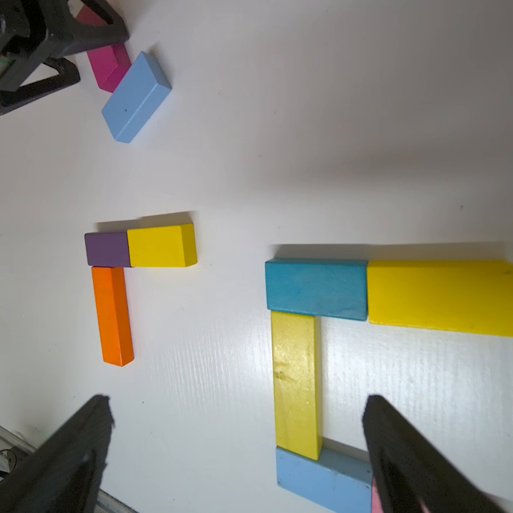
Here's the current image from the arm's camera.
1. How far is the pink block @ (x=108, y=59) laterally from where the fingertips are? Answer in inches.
About 3.9 in to the left, I think.
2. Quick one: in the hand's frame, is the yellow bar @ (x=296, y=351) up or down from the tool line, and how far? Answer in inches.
The gripper's vertical error to the yellow bar @ (x=296, y=351), expressed in its own frame, is 1.7 in down.
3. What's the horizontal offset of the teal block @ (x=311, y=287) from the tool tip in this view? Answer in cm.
Roughly 4.4 cm to the right.
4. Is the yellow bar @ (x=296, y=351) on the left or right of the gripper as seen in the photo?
The yellow bar @ (x=296, y=351)? right.
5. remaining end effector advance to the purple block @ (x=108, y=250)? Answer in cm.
Roughly 16.4 cm.
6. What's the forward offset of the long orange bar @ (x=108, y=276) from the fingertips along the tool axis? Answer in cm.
About 15.9 cm, forward only.
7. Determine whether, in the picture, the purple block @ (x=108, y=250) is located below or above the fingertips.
The purple block @ (x=108, y=250) appears above the fingertips in the picture.
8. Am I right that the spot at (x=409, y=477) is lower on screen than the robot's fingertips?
Yes.
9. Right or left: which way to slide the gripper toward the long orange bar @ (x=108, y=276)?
Left for the long orange bar @ (x=108, y=276).
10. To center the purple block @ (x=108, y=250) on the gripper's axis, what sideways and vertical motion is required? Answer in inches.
To center the purple block @ (x=108, y=250) on the tool axis, the gripper moves 4.4 in to the left and 0.9 in down.
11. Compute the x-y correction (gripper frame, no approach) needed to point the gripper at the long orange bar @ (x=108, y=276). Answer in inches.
Go 4.5 in to the left and 1.8 in down.
